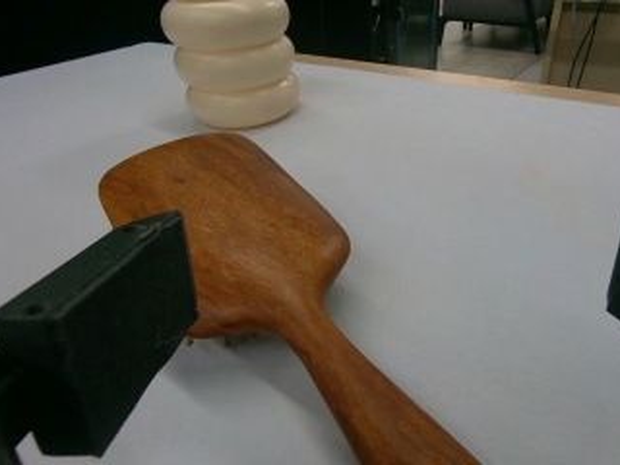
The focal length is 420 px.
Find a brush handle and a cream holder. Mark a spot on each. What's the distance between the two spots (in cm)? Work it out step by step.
Brush handle: at (394, 433), depth ≈ 12.5 cm
Cream holder: at (237, 51), depth ≈ 33.6 cm
Difference across the image ≈ 23.5 cm
Depth difference = 33.6 − 12.5 = 21.1 cm
Straight-line distance = √(difference across the image² + depth difference²) = √(23.5² + 21.1²) = 31.6 cm
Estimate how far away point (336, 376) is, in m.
0.14
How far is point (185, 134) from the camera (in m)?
0.37
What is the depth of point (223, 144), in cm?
22.4
